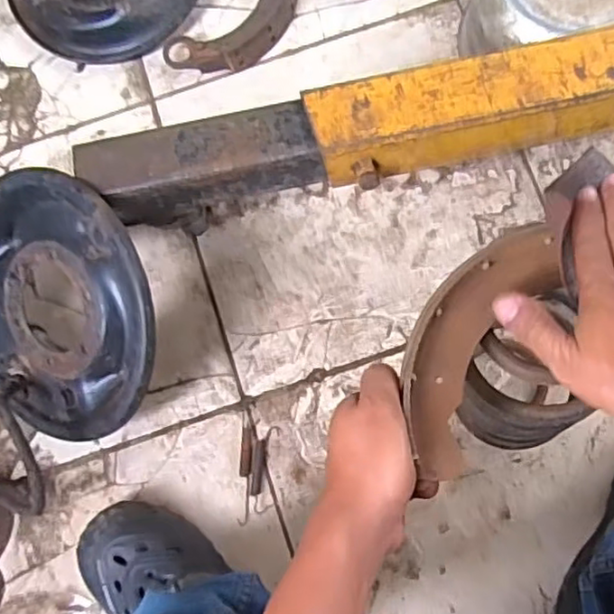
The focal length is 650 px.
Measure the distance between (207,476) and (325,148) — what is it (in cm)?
37.5

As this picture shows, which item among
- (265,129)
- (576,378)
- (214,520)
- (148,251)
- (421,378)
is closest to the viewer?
(576,378)

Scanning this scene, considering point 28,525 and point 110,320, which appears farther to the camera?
point 28,525

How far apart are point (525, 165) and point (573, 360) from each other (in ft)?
1.57

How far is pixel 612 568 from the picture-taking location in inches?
19.83

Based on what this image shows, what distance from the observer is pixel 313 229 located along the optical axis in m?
0.78

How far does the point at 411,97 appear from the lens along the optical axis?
0.62 meters

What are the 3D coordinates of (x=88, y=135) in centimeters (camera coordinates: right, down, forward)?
(-26.4, -20.8, 87.1)

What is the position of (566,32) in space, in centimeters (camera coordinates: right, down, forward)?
(26.8, -28.0, 65.8)

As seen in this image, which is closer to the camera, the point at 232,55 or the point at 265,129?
the point at 265,129

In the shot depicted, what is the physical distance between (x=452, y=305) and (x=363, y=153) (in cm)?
27.1

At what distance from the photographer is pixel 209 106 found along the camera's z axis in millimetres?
856

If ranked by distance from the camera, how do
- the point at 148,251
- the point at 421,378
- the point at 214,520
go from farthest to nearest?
the point at 148,251 → the point at 214,520 → the point at 421,378

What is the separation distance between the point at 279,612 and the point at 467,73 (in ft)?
1.67

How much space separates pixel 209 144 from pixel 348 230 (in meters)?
0.20

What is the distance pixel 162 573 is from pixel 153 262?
1.173ft

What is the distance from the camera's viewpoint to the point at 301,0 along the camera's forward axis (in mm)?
861

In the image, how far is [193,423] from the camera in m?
0.75

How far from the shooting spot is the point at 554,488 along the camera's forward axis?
2.145ft

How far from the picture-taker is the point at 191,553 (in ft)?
2.15

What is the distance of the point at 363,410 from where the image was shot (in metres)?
0.35

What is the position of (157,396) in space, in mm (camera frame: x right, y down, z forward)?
(-167, 106, 766)

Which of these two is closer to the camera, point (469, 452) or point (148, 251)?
point (469, 452)
